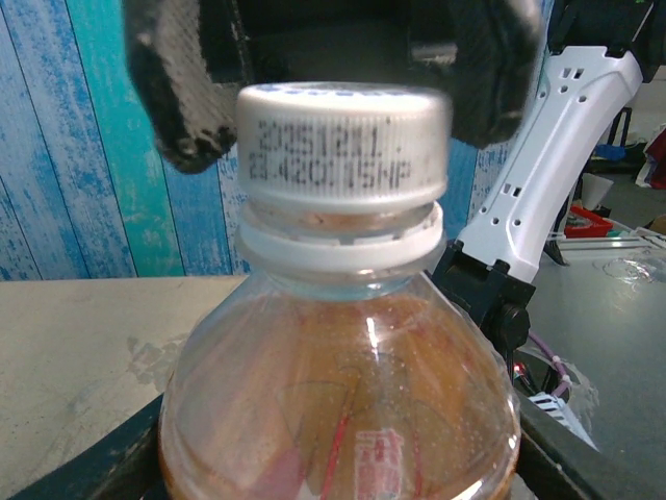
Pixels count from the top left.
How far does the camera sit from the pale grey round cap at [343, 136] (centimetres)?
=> That's 4.7 centimeters.
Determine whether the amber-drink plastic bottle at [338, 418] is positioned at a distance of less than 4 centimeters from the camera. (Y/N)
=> N
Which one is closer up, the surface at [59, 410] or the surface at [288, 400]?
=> The surface at [288, 400] is closest.
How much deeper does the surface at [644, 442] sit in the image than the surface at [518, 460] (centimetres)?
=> Roughly 30.4 centimeters farther from the camera.
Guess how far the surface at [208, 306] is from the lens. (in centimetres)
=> Close to 56.0 centimeters.
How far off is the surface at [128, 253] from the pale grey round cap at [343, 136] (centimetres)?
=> Approximately 71.6 centimeters.
